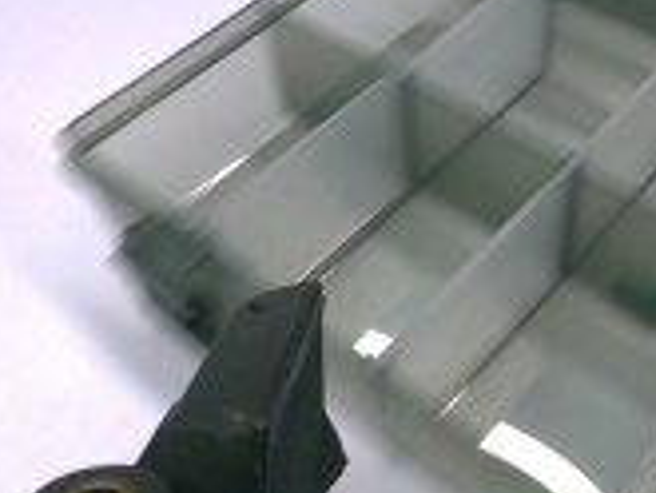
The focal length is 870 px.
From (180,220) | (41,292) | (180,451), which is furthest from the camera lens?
(41,292)

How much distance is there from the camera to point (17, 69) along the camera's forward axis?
29.4 cm

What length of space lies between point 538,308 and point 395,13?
11.3cm

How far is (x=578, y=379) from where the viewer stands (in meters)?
0.193

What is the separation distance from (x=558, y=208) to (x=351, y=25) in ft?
0.334

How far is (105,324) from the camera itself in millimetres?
223

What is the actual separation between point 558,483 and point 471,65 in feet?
0.361

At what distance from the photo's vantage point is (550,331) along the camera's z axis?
20.2 cm

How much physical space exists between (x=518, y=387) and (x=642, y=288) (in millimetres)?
38

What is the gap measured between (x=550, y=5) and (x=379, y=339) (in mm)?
108

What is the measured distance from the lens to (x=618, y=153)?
0.198 metres

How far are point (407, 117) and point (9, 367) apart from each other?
114 millimetres

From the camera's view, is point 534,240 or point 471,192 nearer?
point 534,240

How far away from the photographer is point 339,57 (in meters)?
0.218

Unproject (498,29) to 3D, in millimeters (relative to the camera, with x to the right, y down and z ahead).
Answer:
(46, -57, 228)

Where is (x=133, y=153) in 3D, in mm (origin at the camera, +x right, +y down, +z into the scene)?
(-46, -22, 218)

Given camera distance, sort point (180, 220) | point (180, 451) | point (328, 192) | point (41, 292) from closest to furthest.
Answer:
point (180, 451) < point (180, 220) < point (328, 192) < point (41, 292)

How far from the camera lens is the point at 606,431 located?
0.184 metres

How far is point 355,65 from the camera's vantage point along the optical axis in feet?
0.707

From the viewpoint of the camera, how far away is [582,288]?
8.14 inches

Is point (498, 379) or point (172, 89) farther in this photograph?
point (172, 89)

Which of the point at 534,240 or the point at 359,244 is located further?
the point at 359,244

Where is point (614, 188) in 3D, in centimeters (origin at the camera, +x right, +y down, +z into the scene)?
(6.2, -1.3, 18.2)
